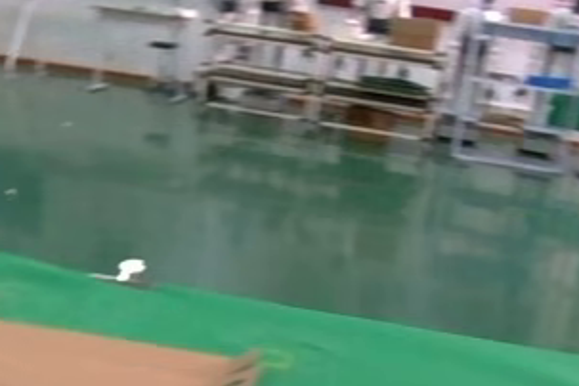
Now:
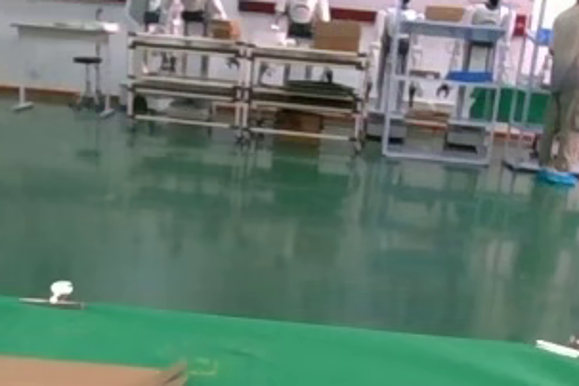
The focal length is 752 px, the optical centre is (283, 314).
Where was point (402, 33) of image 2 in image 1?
[482, 34]
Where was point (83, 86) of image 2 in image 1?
[156, 71]
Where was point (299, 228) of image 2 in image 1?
[361, 225]
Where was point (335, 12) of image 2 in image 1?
[414, 9]
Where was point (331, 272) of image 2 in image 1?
[393, 272]
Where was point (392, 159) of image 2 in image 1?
[463, 162]
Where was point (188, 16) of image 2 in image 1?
[266, 6]
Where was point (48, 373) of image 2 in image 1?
[117, 353]
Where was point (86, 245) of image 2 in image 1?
[150, 228]
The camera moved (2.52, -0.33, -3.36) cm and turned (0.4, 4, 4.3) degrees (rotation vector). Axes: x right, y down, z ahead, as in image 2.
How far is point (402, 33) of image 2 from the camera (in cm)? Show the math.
In image 1: (482, 34)
Lens distortion: small
Without the rotation = (482, 34) rotated by (-0.4, -4, -4.3) degrees = (406, 32)
Shift in x = 406 - 402 = 4 px, too small to triangulate
Depth by eye ≈ 585.9 cm
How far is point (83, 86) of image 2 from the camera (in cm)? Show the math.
In image 1: (156, 71)
Lens distortion: small
Without the rotation = (156, 71) rotated by (-0.4, -4, -4.3) degrees = (84, 85)
Shift in x = 84 - 83 = 1 px, too small to triangulate
Depth by eye ≈ 637.8 cm
